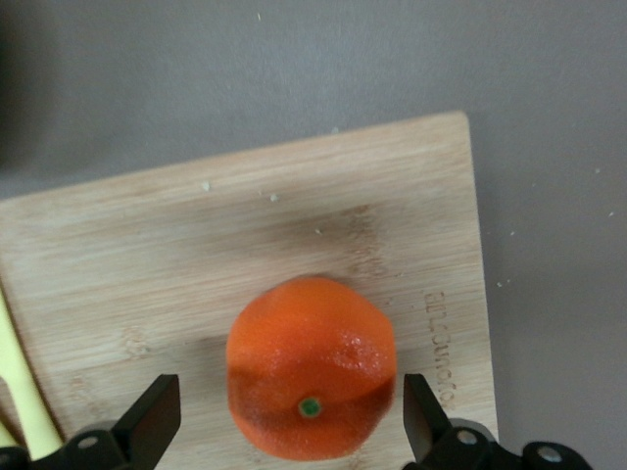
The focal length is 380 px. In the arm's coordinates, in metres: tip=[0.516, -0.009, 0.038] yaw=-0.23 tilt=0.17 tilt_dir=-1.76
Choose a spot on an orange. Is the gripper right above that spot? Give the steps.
Orange: at (312, 352)
Spot straight below the gripper: (292, 382)
Gap right in the picture: about 0.009 m
Gap up in the picture: about 0.028 m
Picture right, in the arm's axes = (cos(yaw), sin(yaw)) = (cos(-0.23), sin(-0.23)) = (0.974, -0.228)
Picture up, in the arm's axes = (-sin(yaw), cos(yaw)) = (0.228, 0.974)
Move = gap right * picture right + gap up * picture up = 0.009 * (0.974, -0.228) + 0.028 * (0.228, 0.974) = (0.015, 0.025) m
Target = tip + move = (0.516, -0.009) + (0.015, 0.025) = (0.531, 0.016) m
Distance to move = sqrt(0.015^2 + 0.025^2) = 0.029 m
Lined up (within 0.02 m)? 0.029 >= 0.02, so no
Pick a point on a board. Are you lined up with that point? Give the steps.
Board: at (129, 271)
Spot straight below the gripper: (292, 382)
Gap right in the picture: about -0.079 m
Gap up in the picture: about 0.042 m
Picture right, in the arm's axes = (cos(yaw), sin(yaw)) = (cos(-0.23), sin(-0.23)) = (0.974, -0.228)
Picture up, in the arm's axes = (-sin(yaw), cos(yaw)) = (0.228, 0.974)
Move = gap right * picture right + gap up * picture up = -0.079 * (0.974, -0.228) + 0.042 * (0.228, 0.974) = (-0.067, 0.059) m
Target = tip + move = (0.516, -0.009) + (-0.067, 0.059) = (0.449, 0.050) m
Distance to move = sqrt((-0.067)^2 + 0.059^2) = 0.089 m
Lined up (within 0.02 m)? 0.089 >= 0.02, so no
